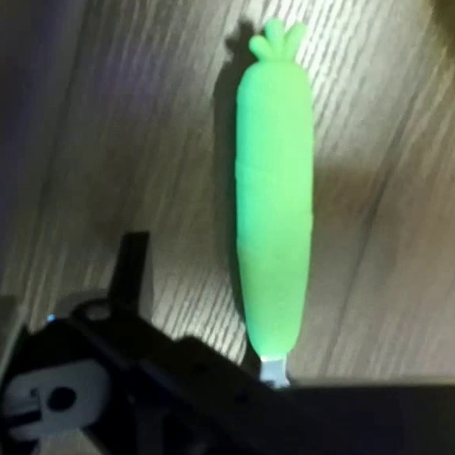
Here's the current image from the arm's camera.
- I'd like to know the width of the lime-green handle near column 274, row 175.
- Roughly 2.0 centimetres
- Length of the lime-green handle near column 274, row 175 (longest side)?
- Roughly 9.7 centimetres
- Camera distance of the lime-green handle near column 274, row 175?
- Roughly 15.4 centimetres
